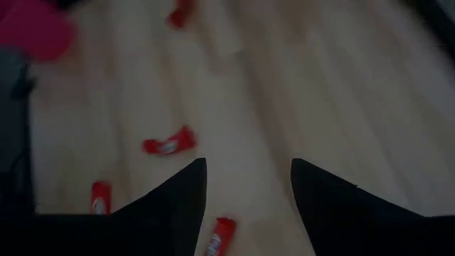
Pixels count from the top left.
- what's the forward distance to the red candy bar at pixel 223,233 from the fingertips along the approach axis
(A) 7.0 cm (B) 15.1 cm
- B
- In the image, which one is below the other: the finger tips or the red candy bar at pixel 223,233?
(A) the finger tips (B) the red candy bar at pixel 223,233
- B
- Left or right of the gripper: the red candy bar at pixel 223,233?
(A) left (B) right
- A
